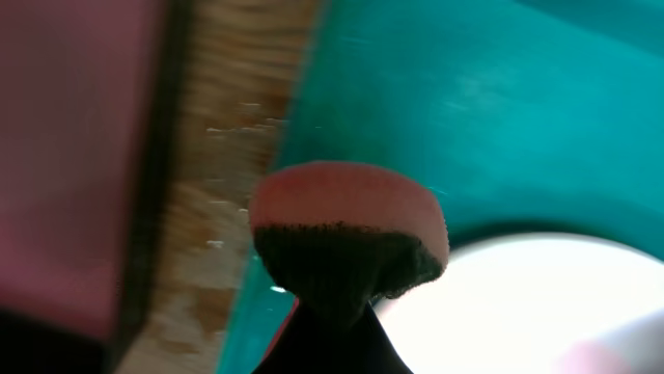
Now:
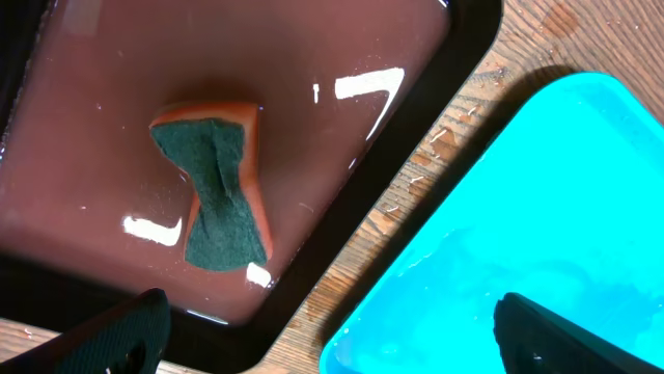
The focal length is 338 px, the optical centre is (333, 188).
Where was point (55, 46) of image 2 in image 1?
out of view
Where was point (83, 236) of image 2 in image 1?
out of view
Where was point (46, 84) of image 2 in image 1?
out of view
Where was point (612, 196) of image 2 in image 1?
[601, 126]
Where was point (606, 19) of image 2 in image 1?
out of view
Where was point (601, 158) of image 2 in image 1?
[544, 66]
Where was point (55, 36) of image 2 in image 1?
out of view
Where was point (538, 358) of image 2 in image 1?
on the gripper
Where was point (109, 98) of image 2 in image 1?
out of view
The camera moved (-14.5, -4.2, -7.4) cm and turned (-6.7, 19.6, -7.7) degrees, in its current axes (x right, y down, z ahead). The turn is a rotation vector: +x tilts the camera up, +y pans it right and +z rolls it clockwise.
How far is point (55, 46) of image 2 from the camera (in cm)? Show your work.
Match in image 1: out of view, so can't triangulate
Depth by eye ≈ 16.1 cm
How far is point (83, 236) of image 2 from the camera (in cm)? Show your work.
Match in image 1: out of view, so can't triangulate
Depth by eye ≈ 20.3 cm
